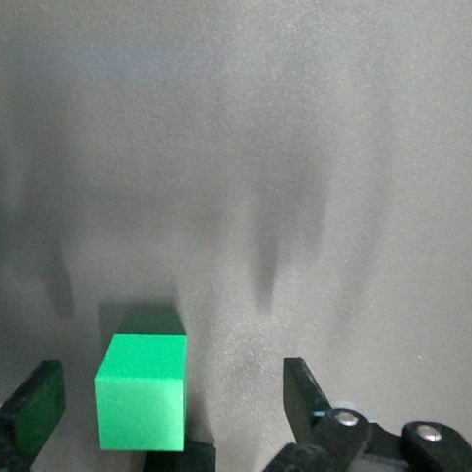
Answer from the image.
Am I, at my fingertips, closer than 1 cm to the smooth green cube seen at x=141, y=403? no
